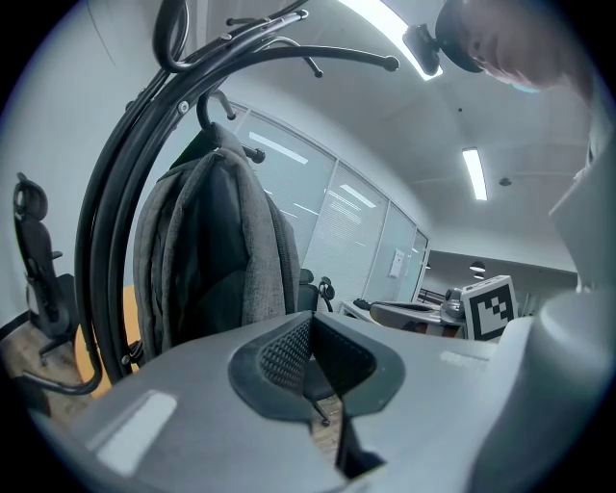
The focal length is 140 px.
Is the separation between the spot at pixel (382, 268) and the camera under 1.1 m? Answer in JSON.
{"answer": false}
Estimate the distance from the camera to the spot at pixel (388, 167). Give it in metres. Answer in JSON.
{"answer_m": 1.92}
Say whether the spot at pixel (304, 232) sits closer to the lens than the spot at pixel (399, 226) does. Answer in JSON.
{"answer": true}
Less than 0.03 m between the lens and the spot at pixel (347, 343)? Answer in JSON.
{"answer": false}
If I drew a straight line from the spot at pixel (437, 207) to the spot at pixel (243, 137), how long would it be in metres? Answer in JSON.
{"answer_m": 3.92}
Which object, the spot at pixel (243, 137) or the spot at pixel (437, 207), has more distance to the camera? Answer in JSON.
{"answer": "spot at pixel (437, 207)"}
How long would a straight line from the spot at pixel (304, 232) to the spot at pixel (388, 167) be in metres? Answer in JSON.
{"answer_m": 1.72}
